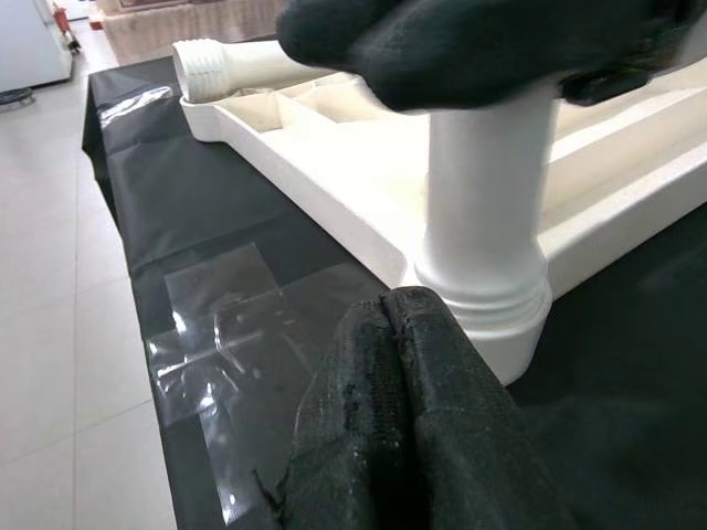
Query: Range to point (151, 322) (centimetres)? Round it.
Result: ~23 centimetres
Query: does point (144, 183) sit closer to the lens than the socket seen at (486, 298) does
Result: no
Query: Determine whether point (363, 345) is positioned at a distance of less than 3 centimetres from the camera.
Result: no
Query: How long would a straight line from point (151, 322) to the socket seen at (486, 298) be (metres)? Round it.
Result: ~0.17 metres
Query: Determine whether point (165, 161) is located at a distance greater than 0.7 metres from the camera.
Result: no
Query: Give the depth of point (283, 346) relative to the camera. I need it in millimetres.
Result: ~208 millimetres
